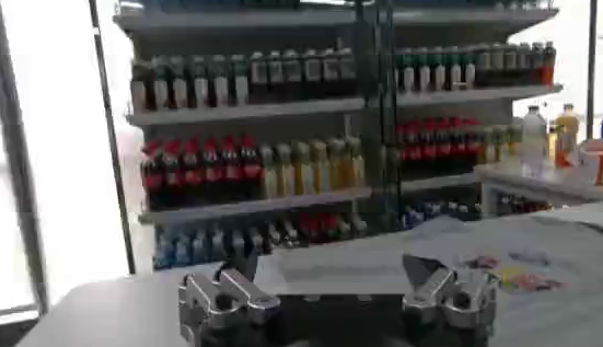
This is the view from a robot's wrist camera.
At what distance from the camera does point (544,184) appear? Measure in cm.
Roughly 108.5 cm.
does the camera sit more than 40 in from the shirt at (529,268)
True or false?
False.
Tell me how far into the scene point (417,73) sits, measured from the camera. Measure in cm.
Roughly 152.3 cm.
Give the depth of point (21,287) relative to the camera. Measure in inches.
Roughly 73.9 in.
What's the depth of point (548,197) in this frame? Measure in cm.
Roughly 109.9 cm.
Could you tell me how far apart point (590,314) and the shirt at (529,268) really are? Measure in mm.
Roughly 125 mm.
